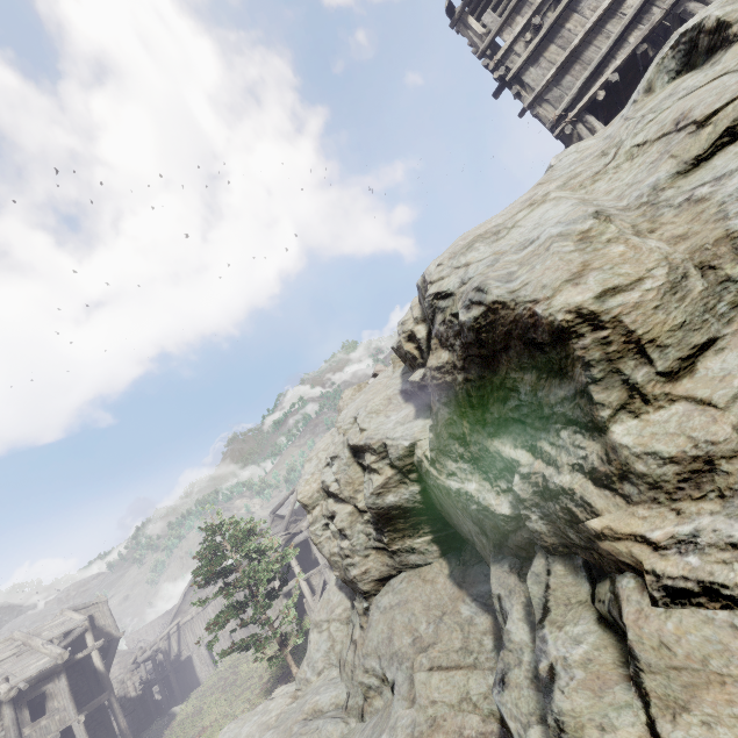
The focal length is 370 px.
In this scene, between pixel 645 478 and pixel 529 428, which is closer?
pixel 645 478

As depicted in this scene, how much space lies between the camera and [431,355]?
3766mm

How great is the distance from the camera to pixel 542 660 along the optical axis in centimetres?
236

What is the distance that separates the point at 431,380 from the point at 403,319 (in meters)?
2.45

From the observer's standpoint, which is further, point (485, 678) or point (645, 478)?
point (485, 678)

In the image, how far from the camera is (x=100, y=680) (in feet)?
73.3

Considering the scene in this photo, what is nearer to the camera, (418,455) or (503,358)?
(503,358)

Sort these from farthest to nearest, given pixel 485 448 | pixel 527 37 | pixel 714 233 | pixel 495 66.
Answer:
pixel 495 66
pixel 527 37
pixel 485 448
pixel 714 233

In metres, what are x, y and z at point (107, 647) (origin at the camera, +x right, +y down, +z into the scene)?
(-17.92, 19.15, 25.52)

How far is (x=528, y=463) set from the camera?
9.63ft

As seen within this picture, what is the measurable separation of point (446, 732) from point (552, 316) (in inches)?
199

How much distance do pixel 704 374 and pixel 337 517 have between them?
7.07 meters

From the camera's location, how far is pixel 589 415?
2289mm

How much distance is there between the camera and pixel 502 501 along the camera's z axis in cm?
344

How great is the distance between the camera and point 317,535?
9206 millimetres

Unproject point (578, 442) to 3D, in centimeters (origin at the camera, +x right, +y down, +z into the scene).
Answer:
(136, 48, 242)

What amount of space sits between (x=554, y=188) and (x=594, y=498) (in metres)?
2.90

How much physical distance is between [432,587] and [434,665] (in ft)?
4.14

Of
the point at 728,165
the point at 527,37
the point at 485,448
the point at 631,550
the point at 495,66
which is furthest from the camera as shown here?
the point at 495,66

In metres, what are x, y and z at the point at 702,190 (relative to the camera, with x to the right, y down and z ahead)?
(2.26, -1.21, 2.51)

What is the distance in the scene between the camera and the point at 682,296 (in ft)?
6.98

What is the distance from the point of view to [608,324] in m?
2.08

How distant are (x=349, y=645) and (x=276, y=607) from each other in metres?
24.4
